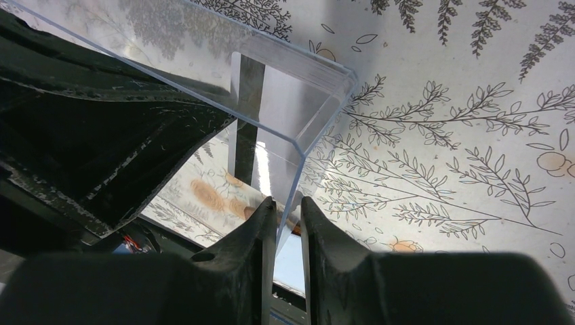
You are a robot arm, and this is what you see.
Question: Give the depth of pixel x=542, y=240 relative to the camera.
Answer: 14.3 cm

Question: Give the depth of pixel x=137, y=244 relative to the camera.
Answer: 48.4 cm

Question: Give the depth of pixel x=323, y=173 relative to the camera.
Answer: 18.9 cm

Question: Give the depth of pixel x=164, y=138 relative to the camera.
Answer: 12.6 cm

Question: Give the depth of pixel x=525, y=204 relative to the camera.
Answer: 13.6 cm

